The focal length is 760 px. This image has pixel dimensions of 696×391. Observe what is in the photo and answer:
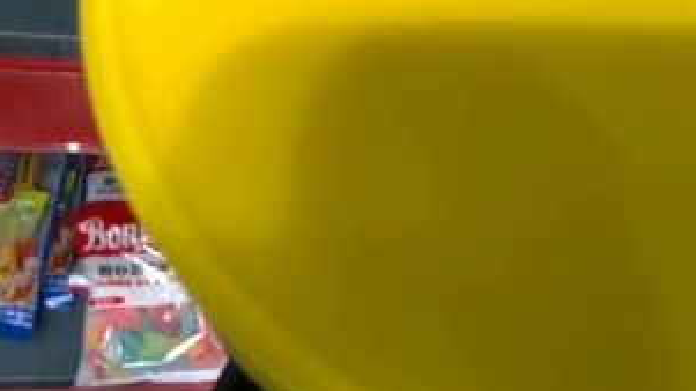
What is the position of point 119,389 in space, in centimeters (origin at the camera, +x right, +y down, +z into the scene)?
(-19.6, 16.9, 68.2)

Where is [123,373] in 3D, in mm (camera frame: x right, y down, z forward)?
(-192, 155, 682)

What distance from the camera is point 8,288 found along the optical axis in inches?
27.14

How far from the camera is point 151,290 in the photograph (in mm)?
699

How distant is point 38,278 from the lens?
701 millimetres

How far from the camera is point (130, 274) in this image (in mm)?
702

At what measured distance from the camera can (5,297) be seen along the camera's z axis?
27.03 inches

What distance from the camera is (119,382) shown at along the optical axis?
681 millimetres

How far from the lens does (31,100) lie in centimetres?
32.9

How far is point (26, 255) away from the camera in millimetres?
708

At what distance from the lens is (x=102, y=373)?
0.68 meters
